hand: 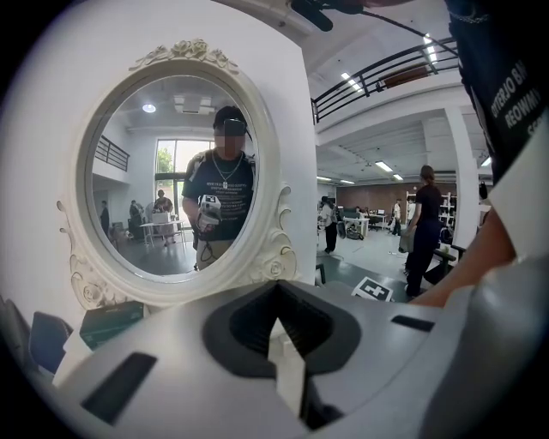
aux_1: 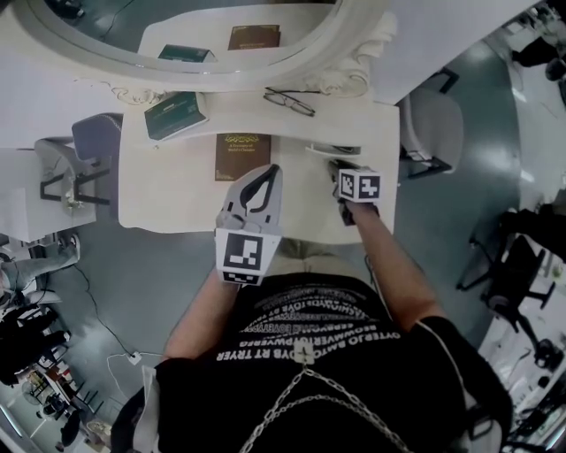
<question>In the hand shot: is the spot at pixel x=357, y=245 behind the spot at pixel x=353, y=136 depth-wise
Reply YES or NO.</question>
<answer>YES.</answer>
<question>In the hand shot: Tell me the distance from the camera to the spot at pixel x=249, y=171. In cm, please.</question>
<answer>31.7</answer>
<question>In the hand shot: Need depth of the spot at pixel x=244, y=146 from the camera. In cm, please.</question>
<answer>30.5</answer>
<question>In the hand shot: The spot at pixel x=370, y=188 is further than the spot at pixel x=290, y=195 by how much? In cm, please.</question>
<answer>468.0</answer>
